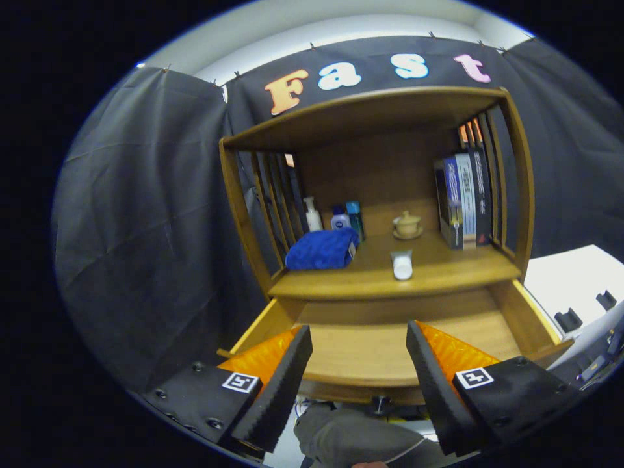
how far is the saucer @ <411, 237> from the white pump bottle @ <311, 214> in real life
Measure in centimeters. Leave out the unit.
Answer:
33.4
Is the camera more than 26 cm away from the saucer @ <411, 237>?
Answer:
yes
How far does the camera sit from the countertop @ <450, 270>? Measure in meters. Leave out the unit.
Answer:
0.346
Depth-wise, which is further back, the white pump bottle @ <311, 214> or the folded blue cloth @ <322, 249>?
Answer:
white pump bottle
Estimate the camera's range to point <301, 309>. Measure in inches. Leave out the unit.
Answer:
20.9
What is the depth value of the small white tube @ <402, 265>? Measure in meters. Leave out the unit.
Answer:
0.368
